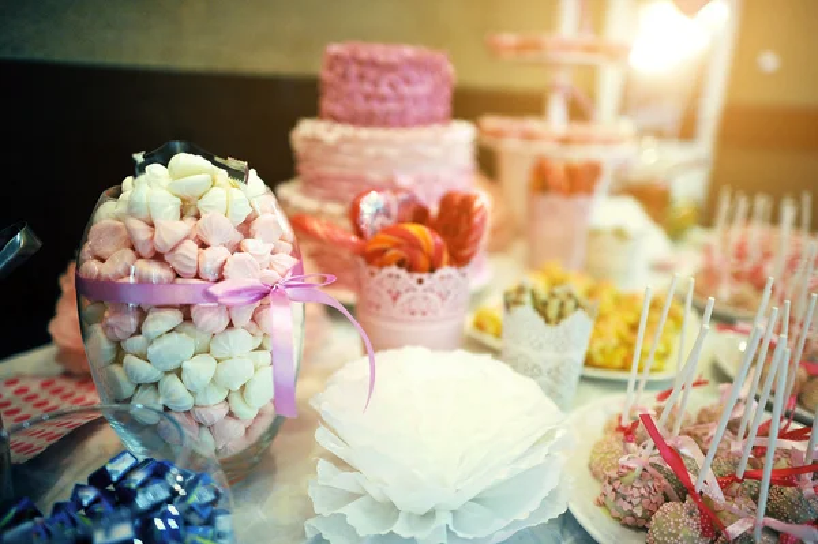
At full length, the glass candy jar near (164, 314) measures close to 22.6 centimeters.
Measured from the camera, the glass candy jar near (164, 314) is 59.0 centimeters away.
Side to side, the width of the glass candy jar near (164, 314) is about 15.7 centimeters.
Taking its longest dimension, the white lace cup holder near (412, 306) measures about 10.2 centimeters.
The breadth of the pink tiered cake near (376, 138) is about 26.8 centimeters.
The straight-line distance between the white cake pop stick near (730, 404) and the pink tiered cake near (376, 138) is 50.3 centimeters.
